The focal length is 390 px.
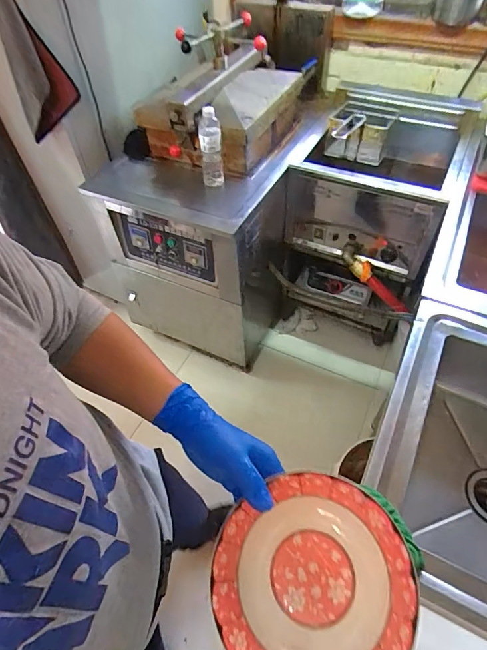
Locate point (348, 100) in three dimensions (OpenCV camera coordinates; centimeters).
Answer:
(41.0, -87.1, 151.4)

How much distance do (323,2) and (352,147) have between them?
0.67 meters

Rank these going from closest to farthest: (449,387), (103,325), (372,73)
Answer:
1. (103,325)
2. (449,387)
3. (372,73)

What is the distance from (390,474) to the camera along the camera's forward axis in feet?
2.25

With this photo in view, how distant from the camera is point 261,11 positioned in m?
1.49

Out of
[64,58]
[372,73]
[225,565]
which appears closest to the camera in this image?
[225,565]

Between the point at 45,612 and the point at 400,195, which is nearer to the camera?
the point at 45,612

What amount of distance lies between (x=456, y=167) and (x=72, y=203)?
4.548 ft

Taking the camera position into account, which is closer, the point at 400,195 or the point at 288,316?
the point at 400,195

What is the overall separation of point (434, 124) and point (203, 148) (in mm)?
914

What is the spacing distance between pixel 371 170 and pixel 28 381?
140.6 centimetres

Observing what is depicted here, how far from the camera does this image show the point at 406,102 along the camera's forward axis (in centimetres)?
141.7

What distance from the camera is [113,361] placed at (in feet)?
1.41

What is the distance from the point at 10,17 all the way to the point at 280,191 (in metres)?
0.89

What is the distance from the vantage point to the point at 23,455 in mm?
239

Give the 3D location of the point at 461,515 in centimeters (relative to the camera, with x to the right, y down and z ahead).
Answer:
(45.9, 40.0, 81.9)

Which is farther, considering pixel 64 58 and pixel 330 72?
pixel 330 72

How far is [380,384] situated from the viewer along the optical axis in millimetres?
1749

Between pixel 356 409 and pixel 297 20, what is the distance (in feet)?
5.01

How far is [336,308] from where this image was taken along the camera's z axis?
1792 millimetres

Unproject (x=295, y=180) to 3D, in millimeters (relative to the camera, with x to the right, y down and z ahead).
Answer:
(175, -485, 1303)

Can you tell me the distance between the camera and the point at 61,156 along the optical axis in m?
1.37

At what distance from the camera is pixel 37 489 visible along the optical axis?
24.7cm
